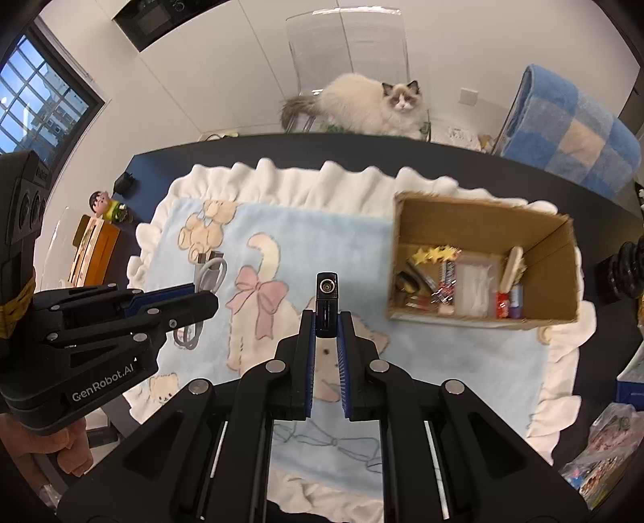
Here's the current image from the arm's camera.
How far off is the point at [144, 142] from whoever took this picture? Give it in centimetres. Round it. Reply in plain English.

The depth of the point at [144, 142] is 132 cm.

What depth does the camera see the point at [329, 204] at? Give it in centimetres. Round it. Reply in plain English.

Seen from the camera, the point at [329, 204] lies at a depth of 37 cm.

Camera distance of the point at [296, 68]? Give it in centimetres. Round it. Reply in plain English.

In this image, the depth of the point at [296, 68] is roughly 80 cm.

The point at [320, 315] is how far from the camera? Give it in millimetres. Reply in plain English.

The point at [320, 315] appears at a camera distance of 122 mm.

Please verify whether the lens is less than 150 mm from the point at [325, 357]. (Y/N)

N

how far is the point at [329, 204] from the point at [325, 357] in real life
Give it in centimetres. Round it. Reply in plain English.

Measured in 3D, the distance from the point at [325, 357] to the point at [329, 204] is 22 cm.

